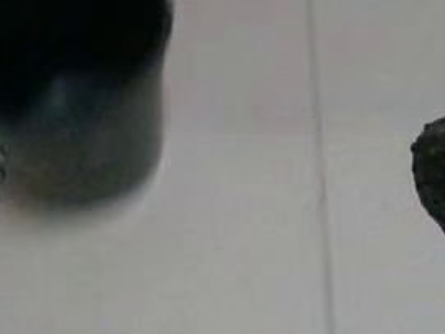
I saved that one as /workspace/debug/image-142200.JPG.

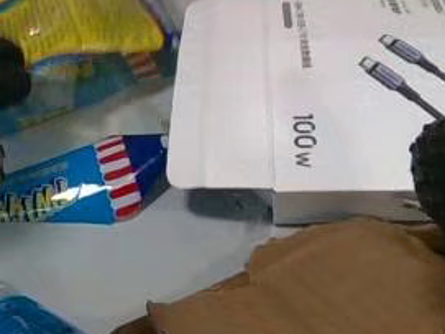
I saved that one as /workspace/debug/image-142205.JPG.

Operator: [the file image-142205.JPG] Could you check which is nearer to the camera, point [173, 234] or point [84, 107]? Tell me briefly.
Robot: Pretty sure it's point [173, 234].
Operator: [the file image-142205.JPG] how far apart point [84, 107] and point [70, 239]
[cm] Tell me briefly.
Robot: approx 5.8cm
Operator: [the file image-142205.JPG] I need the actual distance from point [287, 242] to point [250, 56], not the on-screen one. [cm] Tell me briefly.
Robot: Estimated: 7.4cm.
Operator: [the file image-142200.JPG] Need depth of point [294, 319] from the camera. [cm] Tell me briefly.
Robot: The camera is 76.6cm from point [294, 319].
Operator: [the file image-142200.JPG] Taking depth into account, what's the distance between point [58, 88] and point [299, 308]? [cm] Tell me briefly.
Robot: It's about 40.4cm.
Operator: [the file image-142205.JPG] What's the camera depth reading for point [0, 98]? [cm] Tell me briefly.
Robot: It's about 20.3cm away.
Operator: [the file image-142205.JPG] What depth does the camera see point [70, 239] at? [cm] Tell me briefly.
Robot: 20.0cm, roughly.
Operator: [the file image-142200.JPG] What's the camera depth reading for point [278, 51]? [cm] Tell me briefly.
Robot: Approximately 90.1cm.
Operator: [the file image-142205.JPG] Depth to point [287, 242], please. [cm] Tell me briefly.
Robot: That's 17.9cm.
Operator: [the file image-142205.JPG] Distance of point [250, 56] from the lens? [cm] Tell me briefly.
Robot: About 22.6cm from the camera.
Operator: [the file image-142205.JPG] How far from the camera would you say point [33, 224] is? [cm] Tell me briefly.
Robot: Somewhere near 20.2cm.
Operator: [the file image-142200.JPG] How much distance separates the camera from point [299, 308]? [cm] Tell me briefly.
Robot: Point [299, 308] sits about 77.1cm away.
